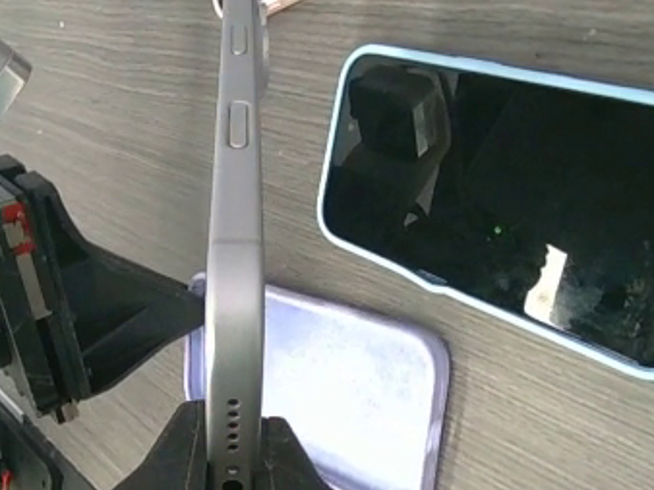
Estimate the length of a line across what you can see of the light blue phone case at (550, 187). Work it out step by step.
True size ≈ 7.6 cm
Edge pixels: (525, 328), (570, 78)
Size in the image = sqrt((570 - 525)^2 + (328 - 78)^2) = 254 px
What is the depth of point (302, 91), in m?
0.317
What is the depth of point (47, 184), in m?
0.289
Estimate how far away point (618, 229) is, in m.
0.214
